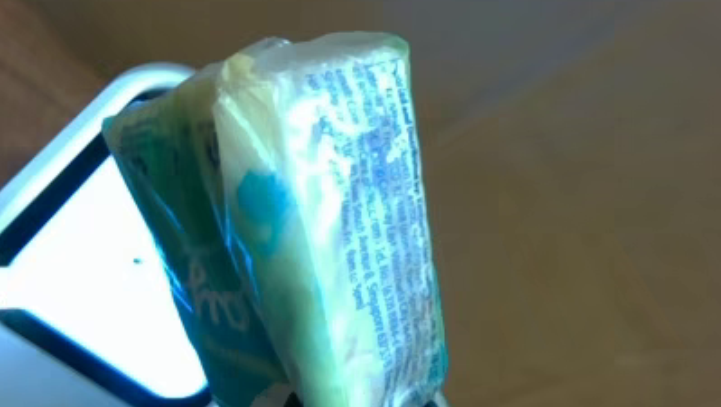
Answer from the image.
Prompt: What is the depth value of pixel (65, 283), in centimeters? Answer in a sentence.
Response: Pixel (65, 283) sits 15.6 centimeters from the camera.

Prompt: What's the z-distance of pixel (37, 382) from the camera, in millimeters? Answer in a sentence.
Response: The estimated depth of pixel (37, 382) from the camera is 148 millimeters.

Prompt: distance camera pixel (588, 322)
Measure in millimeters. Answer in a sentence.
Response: In this image, the depth of pixel (588, 322) is roughly 270 millimeters.

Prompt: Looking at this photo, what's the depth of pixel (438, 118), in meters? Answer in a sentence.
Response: Pixel (438, 118) is at a depth of 0.241 meters.

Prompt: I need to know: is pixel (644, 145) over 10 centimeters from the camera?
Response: Yes.

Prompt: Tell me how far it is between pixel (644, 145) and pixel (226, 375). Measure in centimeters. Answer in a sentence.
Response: The Euclidean distance from pixel (644, 145) to pixel (226, 375) measures 18.3 centimeters.

